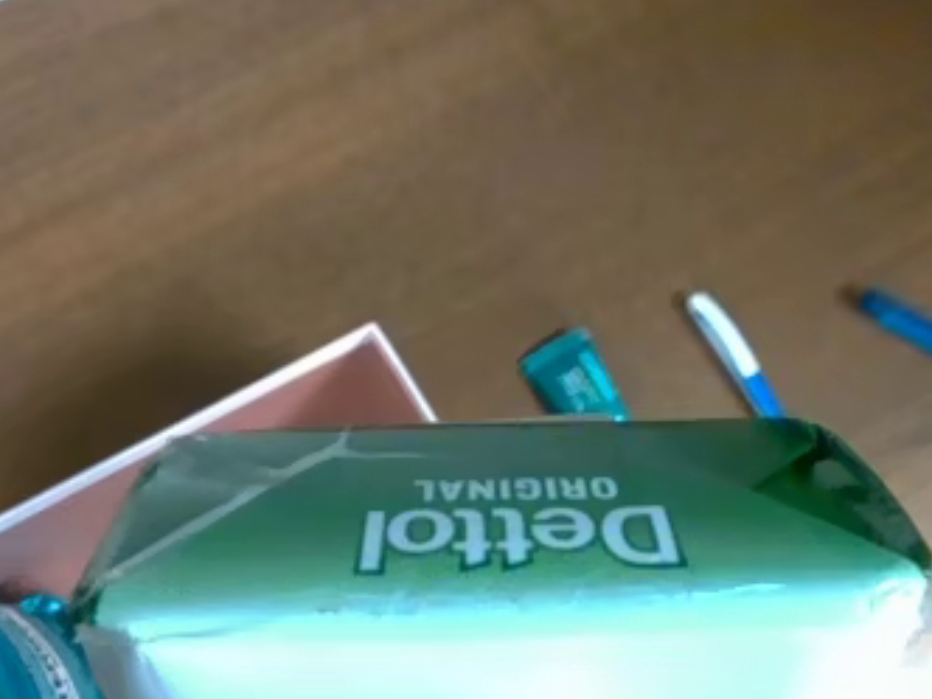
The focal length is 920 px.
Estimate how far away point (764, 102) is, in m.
0.491
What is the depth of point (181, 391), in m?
0.409
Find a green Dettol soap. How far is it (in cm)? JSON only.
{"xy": [495, 652], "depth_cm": 5.8}
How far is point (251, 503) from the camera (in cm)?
6.6
